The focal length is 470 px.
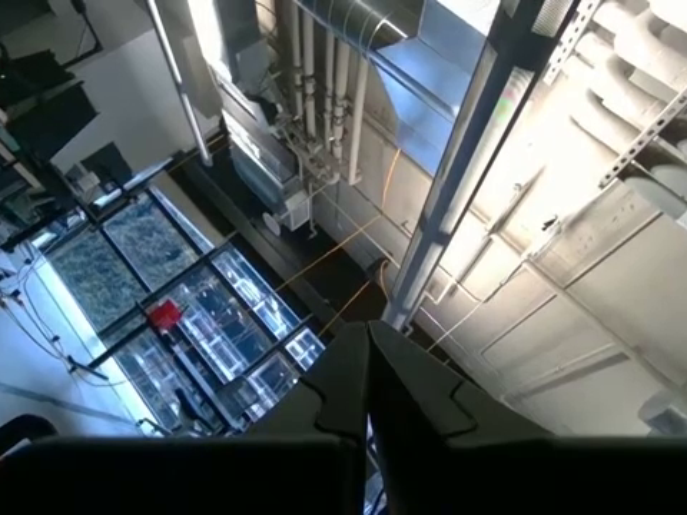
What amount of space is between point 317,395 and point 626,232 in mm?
2816

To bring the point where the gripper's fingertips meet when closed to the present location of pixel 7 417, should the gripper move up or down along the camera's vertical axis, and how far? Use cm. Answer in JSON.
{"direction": "down", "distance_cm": 88.0}

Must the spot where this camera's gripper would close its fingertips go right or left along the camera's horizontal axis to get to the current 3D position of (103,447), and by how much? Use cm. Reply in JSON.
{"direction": "left", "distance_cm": 2.5}

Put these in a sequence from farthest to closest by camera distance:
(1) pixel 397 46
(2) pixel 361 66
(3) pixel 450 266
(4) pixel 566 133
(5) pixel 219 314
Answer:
(5) pixel 219 314
(3) pixel 450 266
(2) pixel 361 66
(1) pixel 397 46
(4) pixel 566 133

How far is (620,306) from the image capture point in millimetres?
2730

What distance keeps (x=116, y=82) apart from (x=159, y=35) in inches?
27.04

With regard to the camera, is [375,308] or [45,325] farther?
[375,308]

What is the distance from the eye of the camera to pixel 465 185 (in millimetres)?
2196

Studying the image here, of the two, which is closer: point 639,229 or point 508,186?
point 639,229

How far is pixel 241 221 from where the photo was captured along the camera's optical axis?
4.94 metres

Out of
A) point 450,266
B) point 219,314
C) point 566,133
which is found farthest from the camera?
point 219,314

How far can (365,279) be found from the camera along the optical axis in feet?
16.10

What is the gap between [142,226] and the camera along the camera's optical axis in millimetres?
4810

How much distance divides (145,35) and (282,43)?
4.194 ft

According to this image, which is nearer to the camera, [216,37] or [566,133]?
[566,133]

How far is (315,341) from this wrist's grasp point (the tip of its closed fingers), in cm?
458.4

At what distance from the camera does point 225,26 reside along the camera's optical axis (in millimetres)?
3230

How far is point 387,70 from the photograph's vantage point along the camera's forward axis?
8.715ft

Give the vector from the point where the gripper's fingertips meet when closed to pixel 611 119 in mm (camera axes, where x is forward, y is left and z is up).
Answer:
(1943, -1163, 622)

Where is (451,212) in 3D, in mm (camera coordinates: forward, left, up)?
(2374, -545, 228)

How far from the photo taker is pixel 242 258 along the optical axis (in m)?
4.83

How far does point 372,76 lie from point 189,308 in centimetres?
282.5

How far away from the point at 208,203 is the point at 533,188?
344.7 centimetres

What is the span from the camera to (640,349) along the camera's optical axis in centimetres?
278.7

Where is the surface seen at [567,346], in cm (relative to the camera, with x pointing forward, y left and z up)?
(323.6, -154.6, -61.9)

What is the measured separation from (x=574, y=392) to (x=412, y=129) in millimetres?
2238

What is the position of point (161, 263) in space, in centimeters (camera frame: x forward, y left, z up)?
(468.6, 186.8, -6.6)
